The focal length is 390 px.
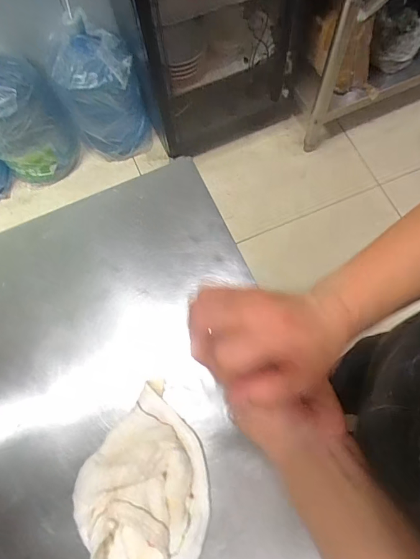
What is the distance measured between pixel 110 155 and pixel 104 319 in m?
1.126

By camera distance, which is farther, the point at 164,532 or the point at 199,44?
the point at 199,44

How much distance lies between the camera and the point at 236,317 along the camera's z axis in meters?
0.256

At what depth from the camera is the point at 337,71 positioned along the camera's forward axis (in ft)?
4.283

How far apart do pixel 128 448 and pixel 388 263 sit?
0.329 meters

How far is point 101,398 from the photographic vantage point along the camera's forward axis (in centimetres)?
49.2

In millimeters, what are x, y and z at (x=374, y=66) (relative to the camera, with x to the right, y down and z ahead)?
(579, -752, 1378)

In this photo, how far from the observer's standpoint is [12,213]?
1.510 metres

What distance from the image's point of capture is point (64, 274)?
1.753ft

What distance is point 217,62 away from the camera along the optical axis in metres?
1.341

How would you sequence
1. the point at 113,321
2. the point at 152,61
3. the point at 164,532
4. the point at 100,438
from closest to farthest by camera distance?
1. the point at 164,532
2. the point at 100,438
3. the point at 113,321
4. the point at 152,61

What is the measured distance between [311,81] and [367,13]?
27.4 centimetres

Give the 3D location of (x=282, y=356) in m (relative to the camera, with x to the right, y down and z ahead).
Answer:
(0.047, 0.050, 0.253)

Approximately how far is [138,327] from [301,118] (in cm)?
133.3

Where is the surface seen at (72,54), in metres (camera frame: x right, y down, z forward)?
(-0.413, -0.676, 1.185)

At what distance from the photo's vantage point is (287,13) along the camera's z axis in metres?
1.301

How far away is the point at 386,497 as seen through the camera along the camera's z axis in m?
0.253

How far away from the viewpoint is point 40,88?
1214 millimetres

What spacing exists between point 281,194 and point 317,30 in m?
0.567

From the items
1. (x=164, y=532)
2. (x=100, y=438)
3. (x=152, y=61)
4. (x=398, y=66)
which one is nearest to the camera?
(x=164, y=532)

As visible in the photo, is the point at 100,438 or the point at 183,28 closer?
the point at 100,438

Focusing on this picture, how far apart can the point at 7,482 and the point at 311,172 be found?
137.1 cm

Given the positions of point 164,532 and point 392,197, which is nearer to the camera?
point 164,532
